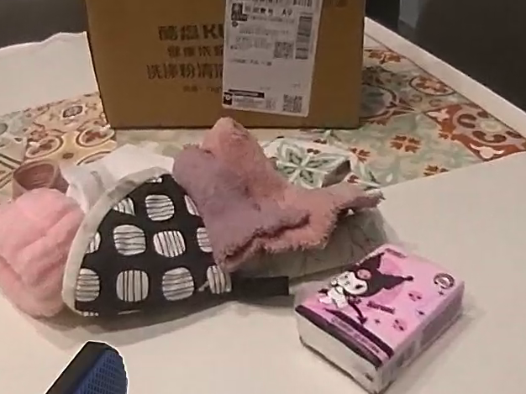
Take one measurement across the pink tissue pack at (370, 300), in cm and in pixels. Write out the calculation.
True span ≈ 5.5 cm
Edges: (343, 272), (421, 352)
Span in pixels = √((421 − 343)² + (352 − 272)²) = 112 px
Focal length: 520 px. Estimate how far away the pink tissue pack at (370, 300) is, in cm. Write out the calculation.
Depth = focal length × true span ÷ span in pixels = 520 × 5.5 ÷ 112 = 25.5 cm
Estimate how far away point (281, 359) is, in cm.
24.4
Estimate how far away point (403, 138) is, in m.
0.430
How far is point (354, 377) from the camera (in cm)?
23.5
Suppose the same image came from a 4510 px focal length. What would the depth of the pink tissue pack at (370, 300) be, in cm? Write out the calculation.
Depth = focal length × true span ÷ span in pixels = 4510 × 5.5 ÷ 112 = 221.5 cm
